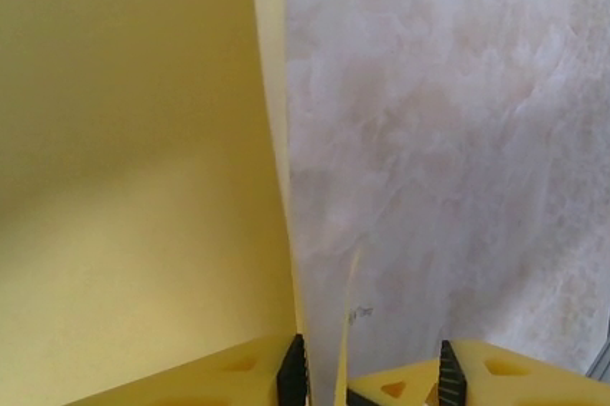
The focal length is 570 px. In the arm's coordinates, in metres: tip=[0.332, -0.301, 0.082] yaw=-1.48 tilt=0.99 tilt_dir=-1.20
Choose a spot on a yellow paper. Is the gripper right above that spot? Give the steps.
Yellow paper: at (102, 240)
Spot straight below the gripper: (147, 273)
Gap right in the picture ≈ -0.009 m
Gap up in the picture ≈ 0.011 m
Picture right, in the arm's axes = (cos(yaw), sin(yaw)) = (cos(-1.48), sin(-1.48)) = (0.091, -0.996)
Picture up, in the arm's axes = (-sin(yaw), cos(yaw)) = (0.996, 0.091)
Move = gap right × picture right + gap up × picture up = -0.009 × (0.091, -0.996) + 0.011 × (0.996, 0.091) = (0.010, 0.010) m
New position = tip + move = (0.332, -0.301) + (0.010, 0.010) = (0.342, -0.291) m
Length of the move = √(0.010² + 0.010²) = 0.014 m
Lined up (within 0.02 m)? 0.014 < 0.02, so yes
